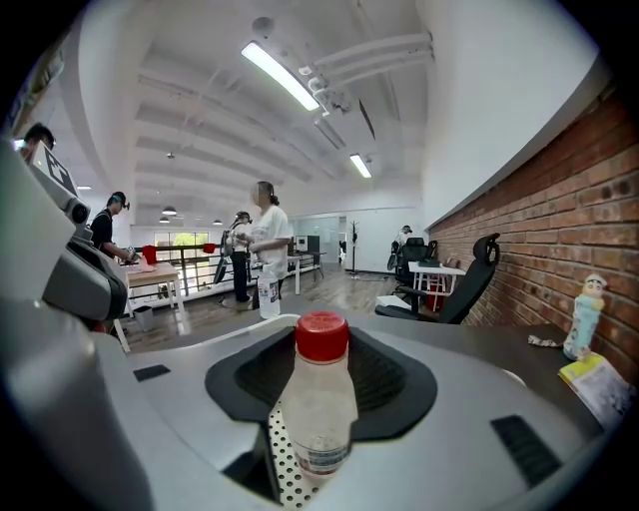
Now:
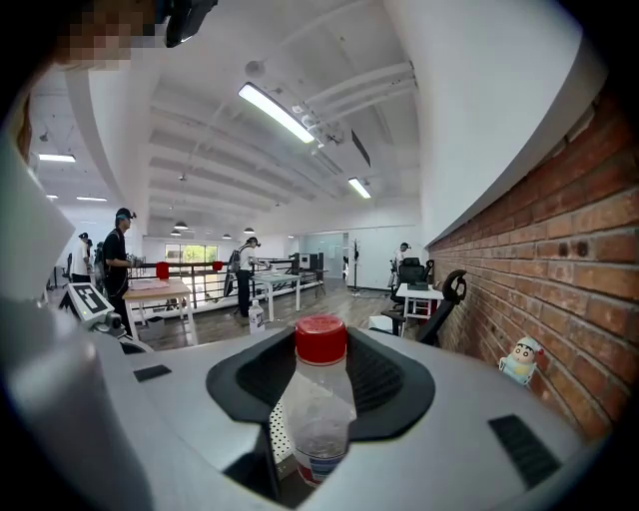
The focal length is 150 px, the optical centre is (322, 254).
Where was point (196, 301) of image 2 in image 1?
[187, 288]
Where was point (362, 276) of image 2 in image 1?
[361, 259]
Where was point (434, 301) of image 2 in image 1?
[449, 277]
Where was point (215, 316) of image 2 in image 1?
[208, 303]
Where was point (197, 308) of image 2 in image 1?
[188, 296]
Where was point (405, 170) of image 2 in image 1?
[408, 149]
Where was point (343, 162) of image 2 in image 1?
[348, 134]
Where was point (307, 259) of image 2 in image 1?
[304, 241]
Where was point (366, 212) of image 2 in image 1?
[365, 193]
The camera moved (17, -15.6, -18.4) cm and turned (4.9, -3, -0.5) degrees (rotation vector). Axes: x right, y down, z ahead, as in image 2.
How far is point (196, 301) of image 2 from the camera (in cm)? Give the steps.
In image 1: (187, 288)
Lens distortion: too large to triangulate
Estimated depth ≈ 251.8 cm
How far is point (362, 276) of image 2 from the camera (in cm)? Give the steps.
In image 1: (361, 259)
Lens distortion: small
Corrected for the turn = (361, 259) rotated by (-4.9, 3, 0.5) degrees = (370, 272)
Shift in x = 370 - 362 = 8 px, too small to triangulate
Estimated depth ≈ 503.8 cm
